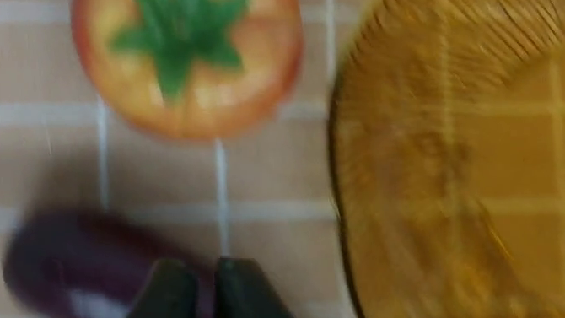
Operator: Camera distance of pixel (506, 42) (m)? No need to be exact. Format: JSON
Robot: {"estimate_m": 0.32}
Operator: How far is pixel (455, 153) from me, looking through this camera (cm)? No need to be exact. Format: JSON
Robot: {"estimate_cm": 32}
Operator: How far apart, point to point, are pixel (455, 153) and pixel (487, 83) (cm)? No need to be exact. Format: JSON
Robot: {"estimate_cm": 3}
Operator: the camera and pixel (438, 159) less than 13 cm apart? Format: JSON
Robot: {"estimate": false}
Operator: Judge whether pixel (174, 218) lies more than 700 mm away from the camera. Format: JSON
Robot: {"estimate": false}
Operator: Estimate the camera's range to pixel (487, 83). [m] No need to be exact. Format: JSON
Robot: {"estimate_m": 0.32}
